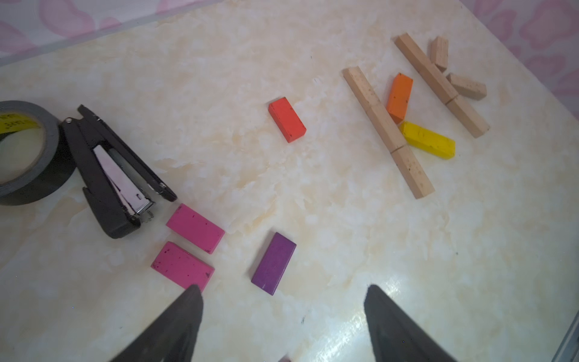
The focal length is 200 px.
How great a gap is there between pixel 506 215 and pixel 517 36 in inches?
17.70

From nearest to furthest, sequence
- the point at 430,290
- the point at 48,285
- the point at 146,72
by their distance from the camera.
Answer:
the point at 48,285 < the point at 430,290 < the point at 146,72

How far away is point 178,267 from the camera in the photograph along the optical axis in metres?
0.219

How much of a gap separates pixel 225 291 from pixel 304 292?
0.306ft

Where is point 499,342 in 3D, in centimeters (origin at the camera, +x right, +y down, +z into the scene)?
(28.3, 19.9, 26.4)

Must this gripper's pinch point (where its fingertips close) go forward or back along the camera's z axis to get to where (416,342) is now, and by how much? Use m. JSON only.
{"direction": "back", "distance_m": 0.034}

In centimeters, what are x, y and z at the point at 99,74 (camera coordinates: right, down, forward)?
(-26.1, -14.0, 28.8)

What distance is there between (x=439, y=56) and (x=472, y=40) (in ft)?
0.479

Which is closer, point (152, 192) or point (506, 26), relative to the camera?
point (152, 192)

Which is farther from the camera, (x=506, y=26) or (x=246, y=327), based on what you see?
(x=506, y=26)

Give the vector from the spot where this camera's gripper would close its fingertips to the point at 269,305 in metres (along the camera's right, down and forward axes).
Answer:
(-0.016, 0.086, 0.141)

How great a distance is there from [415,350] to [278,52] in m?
0.388

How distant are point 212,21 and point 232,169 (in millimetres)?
259

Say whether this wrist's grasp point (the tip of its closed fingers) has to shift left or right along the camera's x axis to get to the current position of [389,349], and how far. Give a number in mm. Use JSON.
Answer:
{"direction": "right", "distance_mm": 40}

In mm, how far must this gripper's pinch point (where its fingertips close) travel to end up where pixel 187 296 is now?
42

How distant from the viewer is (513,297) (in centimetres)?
28.6

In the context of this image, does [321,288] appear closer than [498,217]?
Yes

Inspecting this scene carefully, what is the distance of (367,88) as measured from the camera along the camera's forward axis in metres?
0.338

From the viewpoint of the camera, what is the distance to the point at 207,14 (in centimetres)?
35.2

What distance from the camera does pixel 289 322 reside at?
0.234 metres

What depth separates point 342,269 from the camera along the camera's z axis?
10.26 inches

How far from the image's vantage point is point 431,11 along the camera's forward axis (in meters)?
0.456

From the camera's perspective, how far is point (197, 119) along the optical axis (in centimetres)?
29.1

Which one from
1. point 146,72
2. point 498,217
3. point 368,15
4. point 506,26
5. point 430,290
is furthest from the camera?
point 506,26

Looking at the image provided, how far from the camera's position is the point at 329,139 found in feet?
1.033

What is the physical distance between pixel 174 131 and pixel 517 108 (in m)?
0.634

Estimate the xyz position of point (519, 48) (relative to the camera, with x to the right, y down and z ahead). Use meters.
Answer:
(0.568, -0.295, 0.486)
